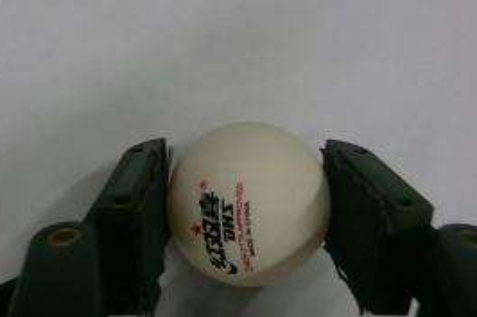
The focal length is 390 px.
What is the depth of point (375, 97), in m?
0.133
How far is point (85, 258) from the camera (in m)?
0.061
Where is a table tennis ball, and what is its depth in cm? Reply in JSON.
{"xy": [248, 188], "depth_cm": 7.3}
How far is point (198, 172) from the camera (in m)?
0.078
